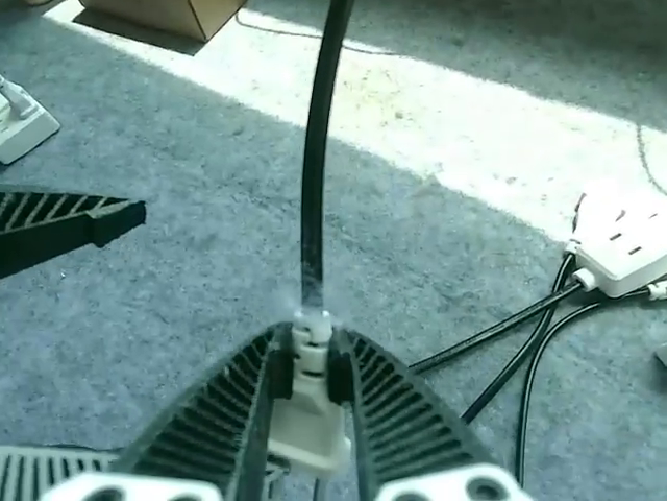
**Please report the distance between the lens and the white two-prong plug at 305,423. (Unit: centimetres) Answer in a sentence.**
Relative to the camera, the white two-prong plug at 305,423 sits at a depth of 11.8 cm.

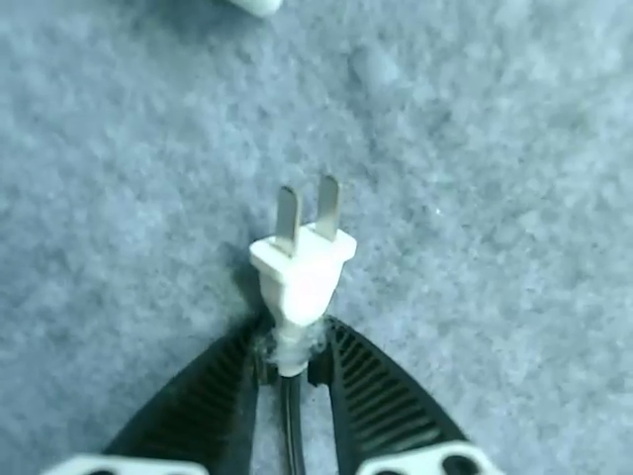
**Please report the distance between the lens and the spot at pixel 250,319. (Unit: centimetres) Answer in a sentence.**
Relative to the camera, the spot at pixel 250,319 sits at a depth of 11.1 cm.

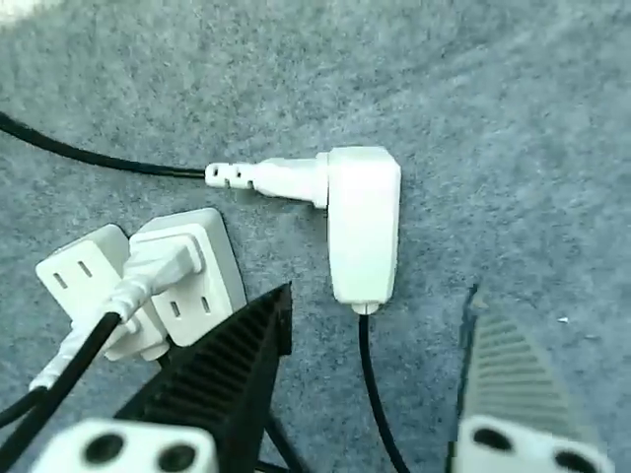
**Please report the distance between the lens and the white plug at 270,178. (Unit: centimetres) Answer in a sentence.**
Relative to the camera, the white plug at 270,178 sits at a depth of 13.8 cm.

